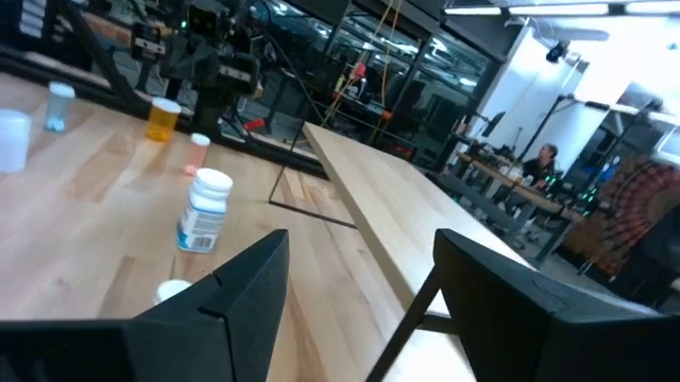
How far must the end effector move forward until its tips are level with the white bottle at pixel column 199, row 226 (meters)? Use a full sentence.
The remaining forward travel before the fingers are even with the white bottle at pixel column 199, row 226 is 0.230 metres.
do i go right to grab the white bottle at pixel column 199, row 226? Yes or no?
no
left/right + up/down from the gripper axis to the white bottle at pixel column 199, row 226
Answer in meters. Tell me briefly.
Go 0.155 metres left and 0.106 metres down.
